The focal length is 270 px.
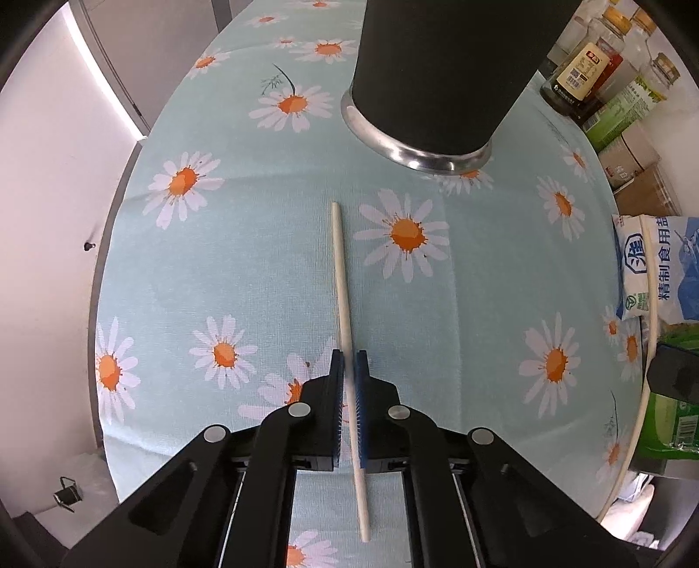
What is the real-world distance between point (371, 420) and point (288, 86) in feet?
0.77

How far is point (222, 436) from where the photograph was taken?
0.06 m

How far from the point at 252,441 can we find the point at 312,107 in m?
0.21

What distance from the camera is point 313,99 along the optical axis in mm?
167

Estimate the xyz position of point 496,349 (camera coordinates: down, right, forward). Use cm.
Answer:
(3.3, 8.4, 13.8)

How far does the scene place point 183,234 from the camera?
0.14m

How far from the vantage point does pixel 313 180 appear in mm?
150

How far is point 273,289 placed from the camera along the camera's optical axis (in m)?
0.14

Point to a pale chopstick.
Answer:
(343, 279)

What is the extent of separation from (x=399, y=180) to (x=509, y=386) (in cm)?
14.2

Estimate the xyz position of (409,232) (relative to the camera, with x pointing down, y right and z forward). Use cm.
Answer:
(-3.4, 3.3, 14.8)

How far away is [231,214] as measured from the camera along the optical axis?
14.2 cm

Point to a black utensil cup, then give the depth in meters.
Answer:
(437, 70), 0.093 meters

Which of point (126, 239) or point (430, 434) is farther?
point (126, 239)

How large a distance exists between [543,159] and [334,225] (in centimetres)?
20.7

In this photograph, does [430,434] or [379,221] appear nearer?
[430,434]

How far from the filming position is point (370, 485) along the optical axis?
116mm

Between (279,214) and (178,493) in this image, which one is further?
(279,214)

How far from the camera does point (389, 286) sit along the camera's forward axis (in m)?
0.14

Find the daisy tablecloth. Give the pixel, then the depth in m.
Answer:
(245, 271), 0.135 m
